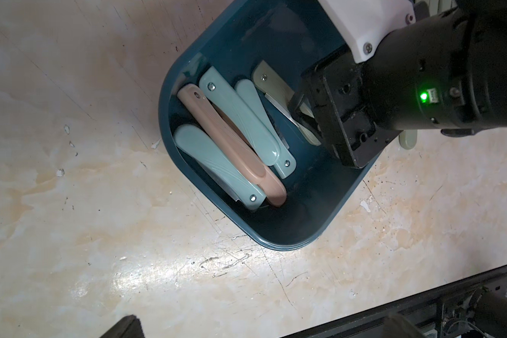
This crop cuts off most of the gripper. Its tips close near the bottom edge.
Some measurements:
Compute the distance from the fingertips to the storage box at pixel (x=285, y=244). [cm] Answer in JSON. Answer: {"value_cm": 11.1}
